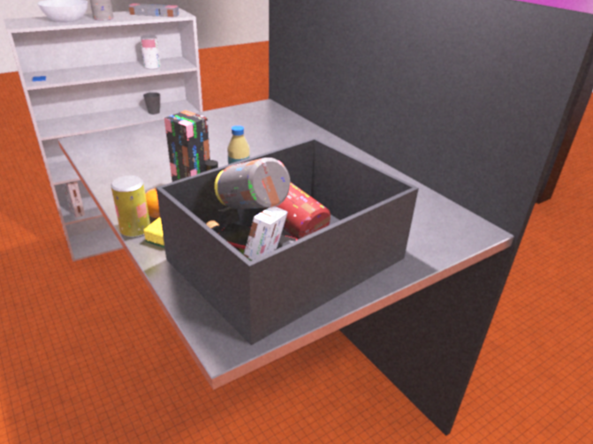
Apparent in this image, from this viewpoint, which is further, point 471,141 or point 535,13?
point 471,141

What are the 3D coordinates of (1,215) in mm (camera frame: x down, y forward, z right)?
(-32, 2501, -1541)

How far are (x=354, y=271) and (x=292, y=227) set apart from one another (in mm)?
148

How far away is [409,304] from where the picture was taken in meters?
1.498

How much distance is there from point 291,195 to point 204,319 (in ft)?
0.980

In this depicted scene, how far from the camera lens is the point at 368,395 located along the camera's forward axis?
5.402 feet

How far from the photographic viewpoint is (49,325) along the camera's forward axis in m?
1.863

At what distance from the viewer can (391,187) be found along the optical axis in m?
0.979

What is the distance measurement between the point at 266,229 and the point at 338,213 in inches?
14.91

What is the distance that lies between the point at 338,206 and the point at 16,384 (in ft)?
4.306

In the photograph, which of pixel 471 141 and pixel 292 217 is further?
pixel 471 141

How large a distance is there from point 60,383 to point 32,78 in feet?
3.786

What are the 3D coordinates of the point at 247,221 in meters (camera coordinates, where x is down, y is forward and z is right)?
(-0.002, 1.091, -0.110)

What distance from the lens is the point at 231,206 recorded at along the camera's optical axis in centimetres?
90.8

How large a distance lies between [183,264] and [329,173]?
39.8cm

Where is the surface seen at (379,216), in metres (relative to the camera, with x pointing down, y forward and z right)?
(-0.009, 0.890, 0.152)

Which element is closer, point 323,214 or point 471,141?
point 323,214

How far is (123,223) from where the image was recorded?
103.5 centimetres

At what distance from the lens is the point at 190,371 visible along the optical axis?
1704 millimetres

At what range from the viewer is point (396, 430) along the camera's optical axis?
1539 mm

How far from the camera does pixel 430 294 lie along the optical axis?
1404 millimetres
